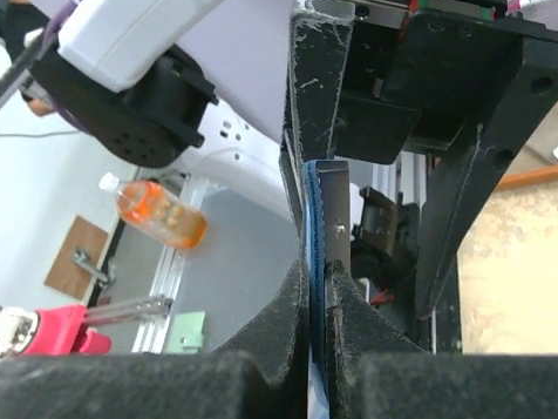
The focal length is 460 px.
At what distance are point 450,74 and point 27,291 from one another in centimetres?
280.4

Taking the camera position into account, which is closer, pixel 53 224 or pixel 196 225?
pixel 196 225

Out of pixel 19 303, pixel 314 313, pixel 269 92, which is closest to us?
pixel 314 313

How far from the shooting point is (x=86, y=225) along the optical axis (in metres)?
2.91

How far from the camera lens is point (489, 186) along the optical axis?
182 millimetres

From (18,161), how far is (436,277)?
9.574ft

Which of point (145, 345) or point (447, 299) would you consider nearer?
point (447, 299)

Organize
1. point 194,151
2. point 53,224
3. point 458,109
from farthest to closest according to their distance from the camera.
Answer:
point 53,224
point 194,151
point 458,109

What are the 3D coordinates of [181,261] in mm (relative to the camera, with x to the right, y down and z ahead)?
(-194, 103, 940)

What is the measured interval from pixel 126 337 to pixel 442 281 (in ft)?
2.88

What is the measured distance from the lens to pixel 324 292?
0.370 feet

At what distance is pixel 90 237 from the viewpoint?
2911 mm

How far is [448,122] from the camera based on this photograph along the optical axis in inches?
8.16

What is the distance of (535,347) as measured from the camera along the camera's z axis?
45.1cm

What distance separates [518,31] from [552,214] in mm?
433

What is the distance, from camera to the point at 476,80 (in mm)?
175

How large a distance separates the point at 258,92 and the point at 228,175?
380mm

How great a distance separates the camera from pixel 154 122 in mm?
380

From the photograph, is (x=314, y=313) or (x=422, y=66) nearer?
(x=314, y=313)

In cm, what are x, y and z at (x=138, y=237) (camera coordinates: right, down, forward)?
(-85.2, 17.3, 290.3)

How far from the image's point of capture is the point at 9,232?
2.56 meters

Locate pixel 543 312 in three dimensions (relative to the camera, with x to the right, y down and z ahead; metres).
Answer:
(0.282, 0.110, 0.463)

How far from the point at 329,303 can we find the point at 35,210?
9.612 feet
